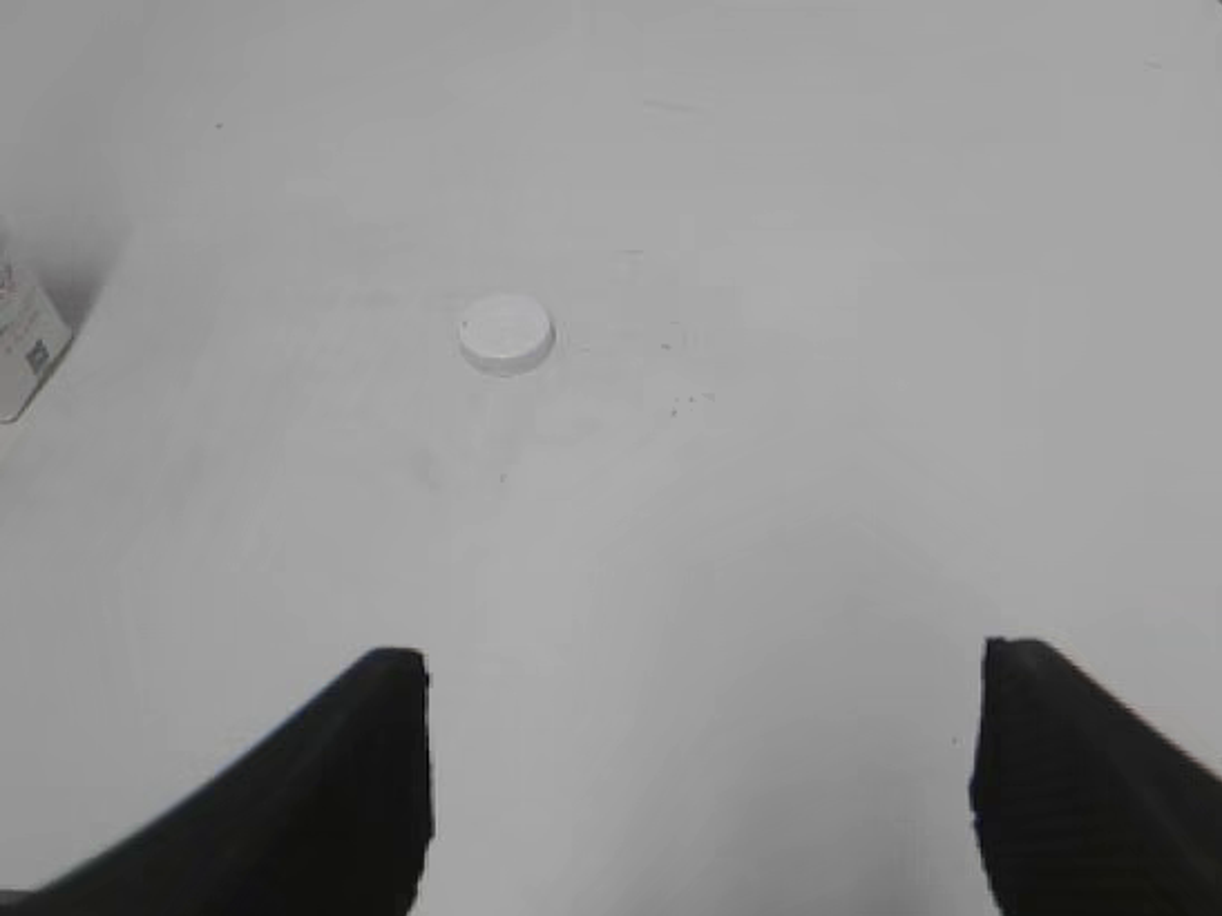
In image terms, which way, left or right, should the gripper shift to go from the cap at column 508, row 334 over to the bottle at column 25, row 336?
Answer: left
The arm sets a ruler down so it separates the cap at column 508, row 334 from the bottle at column 25, row 336. Which side of the ruler is the bottle at column 25, row 336 on in the image, right or left?
Answer: left
